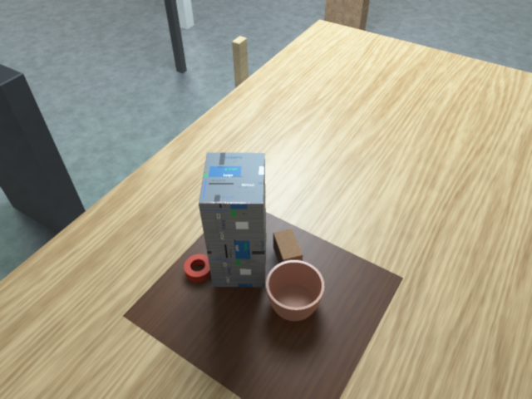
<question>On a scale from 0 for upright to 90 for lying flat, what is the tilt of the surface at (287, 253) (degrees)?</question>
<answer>89 deg</answer>
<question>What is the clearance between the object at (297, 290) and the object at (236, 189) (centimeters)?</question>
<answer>1.1 cm</answer>
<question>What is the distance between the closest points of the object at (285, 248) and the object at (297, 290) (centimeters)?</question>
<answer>1.2 cm</answer>
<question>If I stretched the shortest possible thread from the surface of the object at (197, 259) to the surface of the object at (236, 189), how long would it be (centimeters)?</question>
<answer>0.5 cm</answer>
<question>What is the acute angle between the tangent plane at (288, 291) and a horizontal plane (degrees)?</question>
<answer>0 deg</answer>
